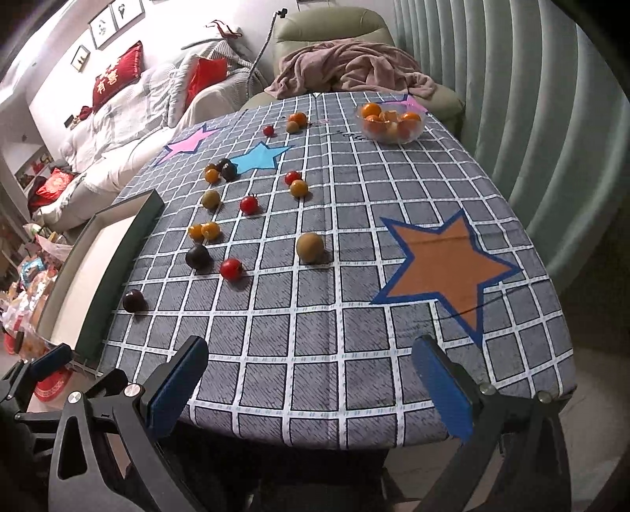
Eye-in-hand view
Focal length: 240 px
- distance the spot at pixel (433, 147) and the spot at pixel (350, 259)
Use mm. A rough figure will do.
- 275 mm
- Could you estimate how far the spot at pixel (350, 259) is from the camera? Use mm. A rough figure will do.
- 222 mm
- How far is the spot at pixel (365, 300) from where the picture was taken? Use mm. A rough figure will do.
- 194 mm
- Does the spot at pixel (498, 151) lie beyond 1000 mm of the camera?
- no
- Any idea how far the spot at pixel (498, 151) is from the spot at pixel (365, 300)? Use mm. A rough figure will do.
- 851 mm
- Need to know how much deeper the spot at pixel (428, 112) is than the spot at pixel (433, 147). Use mm. A rough figure will do.
- 91 mm
